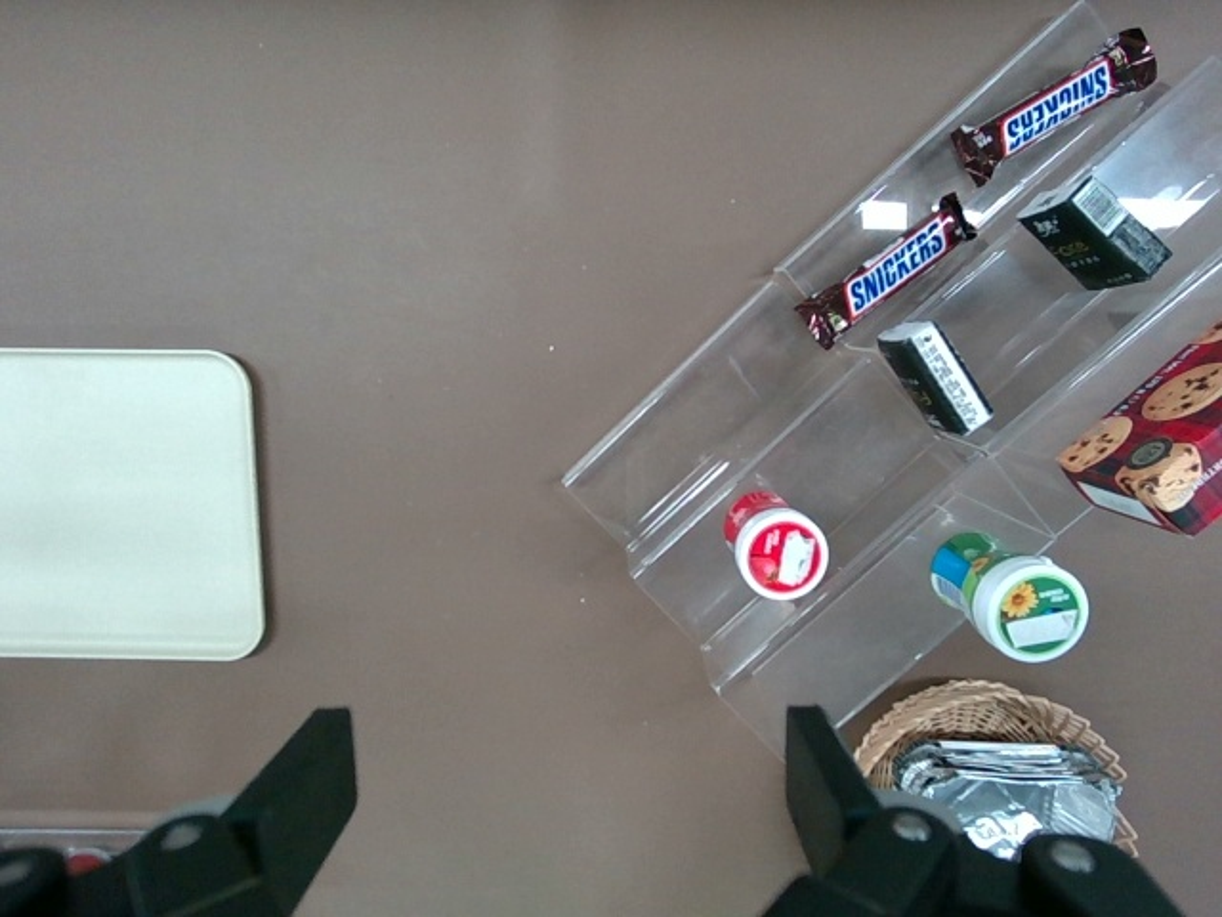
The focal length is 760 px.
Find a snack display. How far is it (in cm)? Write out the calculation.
Position in the image: (917, 383)
Opposite edges: (901, 325), (970, 432)
Span in the image = √((970 − 901)² + (432 − 325)²) = 127 px
Actual span ≈ 7.7 cm
Distance from the camera = focal length × actual span / span in the image = 760 × 7.7 / 127 = 46.1 cm
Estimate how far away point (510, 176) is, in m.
0.58
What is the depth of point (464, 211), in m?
0.59
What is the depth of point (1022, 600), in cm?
37.5
